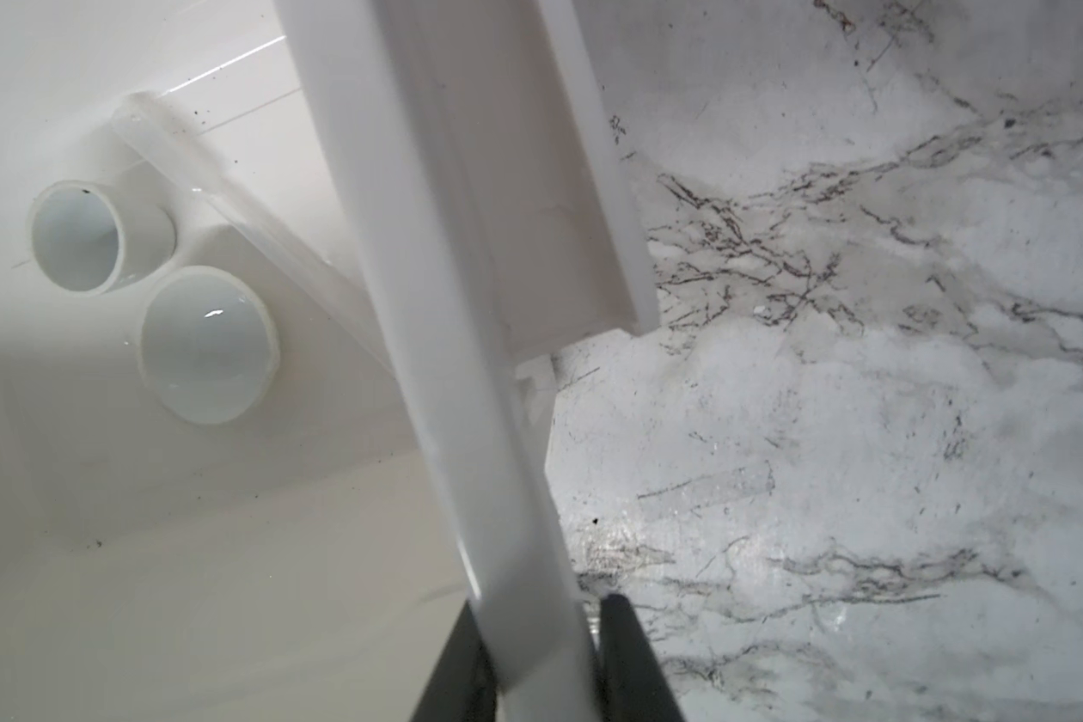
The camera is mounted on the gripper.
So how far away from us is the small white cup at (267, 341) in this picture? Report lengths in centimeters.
About 25.0 centimeters from the camera.
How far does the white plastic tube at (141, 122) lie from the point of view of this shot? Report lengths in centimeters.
The white plastic tube at (141, 122) sits about 24.2 centimeters away.
